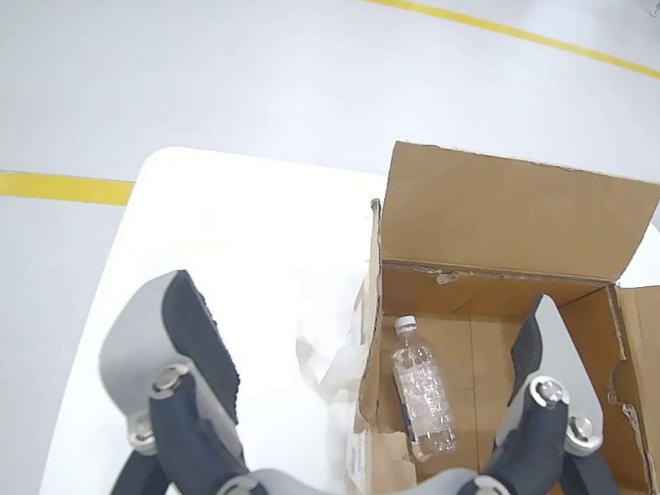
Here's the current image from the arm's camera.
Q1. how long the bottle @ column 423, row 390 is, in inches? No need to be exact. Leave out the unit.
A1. 7

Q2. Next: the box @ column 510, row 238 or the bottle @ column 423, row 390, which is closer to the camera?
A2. box

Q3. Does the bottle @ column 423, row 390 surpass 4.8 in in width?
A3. no

